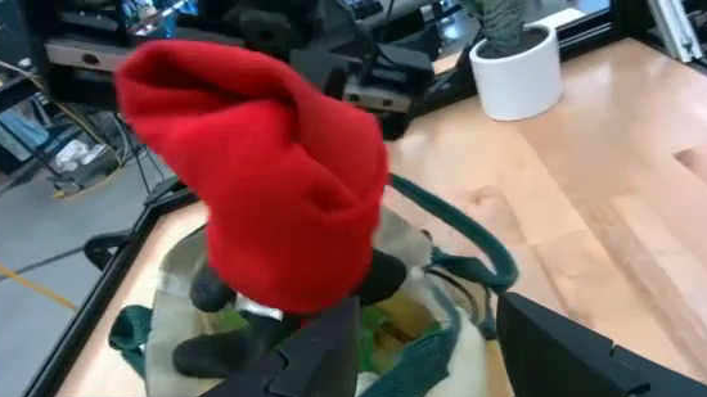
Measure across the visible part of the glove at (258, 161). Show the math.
Actual span ≈ 5.3 cm
Edge pixels: (199, 197), (351, 106)
Span in pixels = √((351 − 199)² + (197 − 106)²) = 177 px
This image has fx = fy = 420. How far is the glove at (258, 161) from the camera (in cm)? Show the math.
Depth = focal length × actual span ÷ span in pixels = 420 × 5.3 ÷ 177 = 12.6 cm
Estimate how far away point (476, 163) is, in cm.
44.9
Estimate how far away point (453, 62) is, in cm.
63.7
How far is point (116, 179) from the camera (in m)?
3.714
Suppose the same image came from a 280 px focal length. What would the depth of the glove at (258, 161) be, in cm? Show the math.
Depth = focal length × actual span ÷ span in pixels = 280 × 5.3 ÷ 177 = 8.4 cm
